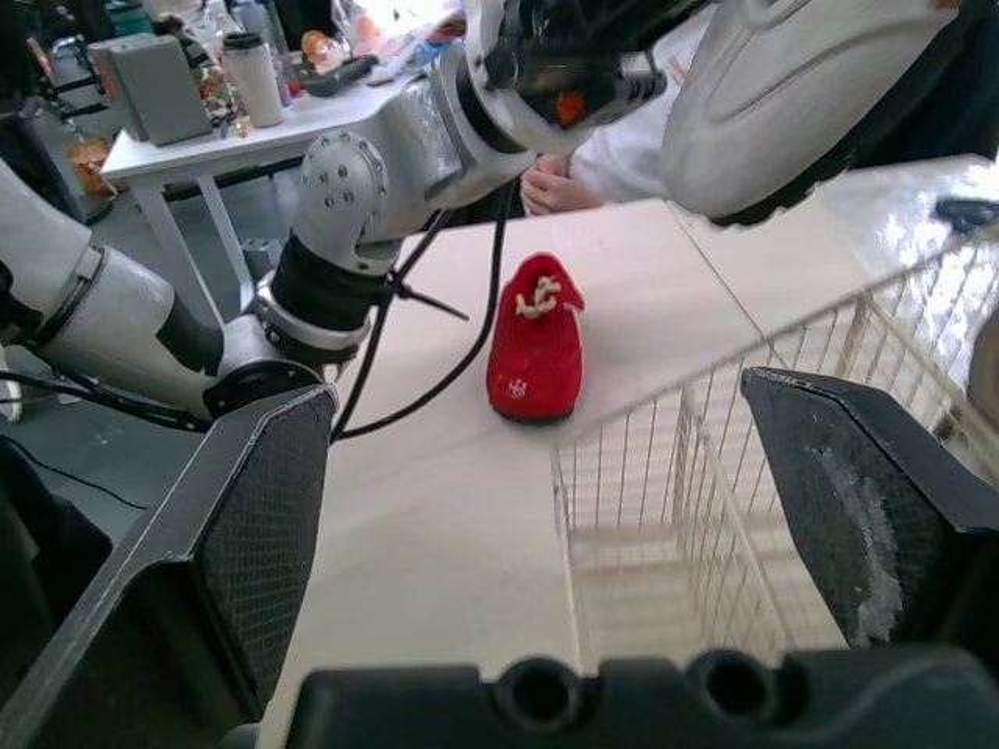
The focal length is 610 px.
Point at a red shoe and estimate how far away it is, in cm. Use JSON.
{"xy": [536, 359], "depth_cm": 45.5}
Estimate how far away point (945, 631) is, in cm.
6.1
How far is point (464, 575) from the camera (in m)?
0.367
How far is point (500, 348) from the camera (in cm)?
47.1
